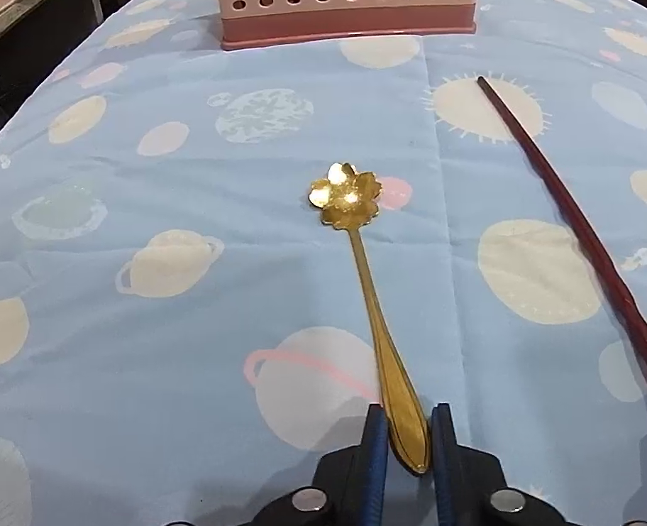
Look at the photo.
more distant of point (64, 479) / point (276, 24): point (276, 24)
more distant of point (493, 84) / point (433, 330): point (493, 84)
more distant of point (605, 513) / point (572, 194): point (572, 194)
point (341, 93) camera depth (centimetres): 22.8
